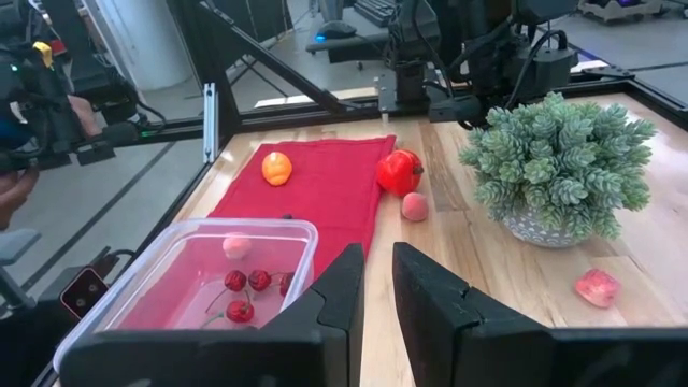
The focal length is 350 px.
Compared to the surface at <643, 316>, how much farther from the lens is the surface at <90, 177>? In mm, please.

2225 mm

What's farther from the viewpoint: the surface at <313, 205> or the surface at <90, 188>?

the surface at <90, 188>

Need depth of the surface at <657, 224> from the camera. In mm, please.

358 mm

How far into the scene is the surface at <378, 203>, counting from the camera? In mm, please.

456 mm

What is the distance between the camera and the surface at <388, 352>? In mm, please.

290 mm

